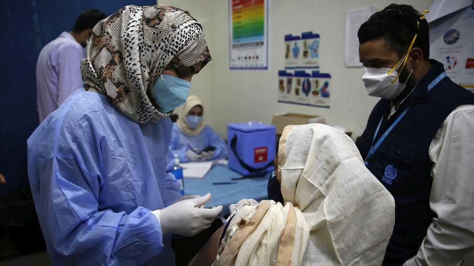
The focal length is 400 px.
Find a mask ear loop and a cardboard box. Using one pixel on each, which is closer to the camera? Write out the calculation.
Mask ear loop: at (407, 51), depth ≈ 133.1 cm
Cardboard box: at (293, 120), depth ≈ 224.9 cm
Comparison: 133.1 < 224.9
Closer: mask ear loop
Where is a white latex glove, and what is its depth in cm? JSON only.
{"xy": [187, 216], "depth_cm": 110.0}
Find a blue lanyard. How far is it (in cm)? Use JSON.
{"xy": [395, 122], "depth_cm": 136.4}
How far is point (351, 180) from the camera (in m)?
0.999
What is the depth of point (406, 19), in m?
1.333
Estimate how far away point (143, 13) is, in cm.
110.4
